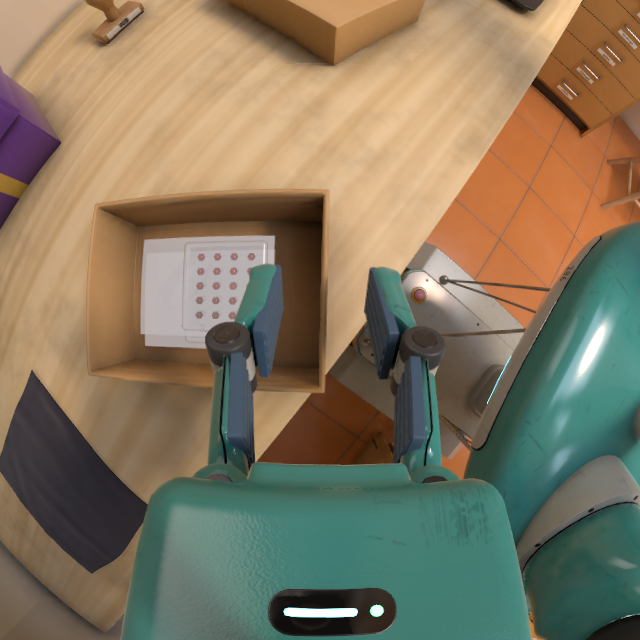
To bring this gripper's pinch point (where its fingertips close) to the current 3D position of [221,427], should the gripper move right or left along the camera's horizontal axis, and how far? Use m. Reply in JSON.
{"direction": "left", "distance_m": 0.027}

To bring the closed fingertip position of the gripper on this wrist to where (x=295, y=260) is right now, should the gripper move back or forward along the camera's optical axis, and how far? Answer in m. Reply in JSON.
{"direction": "forward", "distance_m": 0.089}

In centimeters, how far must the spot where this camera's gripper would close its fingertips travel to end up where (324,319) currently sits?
3.4

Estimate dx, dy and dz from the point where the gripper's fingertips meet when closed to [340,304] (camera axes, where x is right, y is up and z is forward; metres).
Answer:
(0.012, 0.005, 0.093)

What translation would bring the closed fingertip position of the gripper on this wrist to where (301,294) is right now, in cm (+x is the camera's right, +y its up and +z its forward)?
(-1.5, 1.2, 8.9)

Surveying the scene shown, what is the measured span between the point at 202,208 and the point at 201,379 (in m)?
0.106

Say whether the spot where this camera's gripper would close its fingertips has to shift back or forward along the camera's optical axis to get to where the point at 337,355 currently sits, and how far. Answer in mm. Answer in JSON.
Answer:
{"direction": "forward", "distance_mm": 94}

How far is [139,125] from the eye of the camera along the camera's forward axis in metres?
0.223

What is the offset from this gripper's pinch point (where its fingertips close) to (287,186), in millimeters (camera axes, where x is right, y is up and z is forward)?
(-26, 93, 90)

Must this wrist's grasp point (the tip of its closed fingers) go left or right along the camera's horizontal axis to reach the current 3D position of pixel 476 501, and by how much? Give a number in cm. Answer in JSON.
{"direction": "right", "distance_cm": 2.7}

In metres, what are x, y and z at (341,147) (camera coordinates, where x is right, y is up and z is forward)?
(0.016, 0.132, 0.226)

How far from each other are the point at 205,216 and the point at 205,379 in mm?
110

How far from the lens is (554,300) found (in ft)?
0.853

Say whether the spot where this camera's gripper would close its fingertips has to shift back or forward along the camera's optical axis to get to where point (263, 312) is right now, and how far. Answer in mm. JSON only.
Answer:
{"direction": "back", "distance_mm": 23}

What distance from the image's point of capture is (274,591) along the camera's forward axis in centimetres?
3.7

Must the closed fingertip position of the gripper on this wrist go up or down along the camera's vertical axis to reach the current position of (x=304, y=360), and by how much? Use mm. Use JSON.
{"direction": "down", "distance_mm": 34}

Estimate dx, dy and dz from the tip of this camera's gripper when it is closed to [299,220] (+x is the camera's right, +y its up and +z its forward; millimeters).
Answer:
(-16, 65, 87)

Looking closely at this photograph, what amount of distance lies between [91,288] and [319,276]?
154 mm

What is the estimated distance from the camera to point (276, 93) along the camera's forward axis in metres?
0.223

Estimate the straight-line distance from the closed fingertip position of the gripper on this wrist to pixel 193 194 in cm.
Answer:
10.3
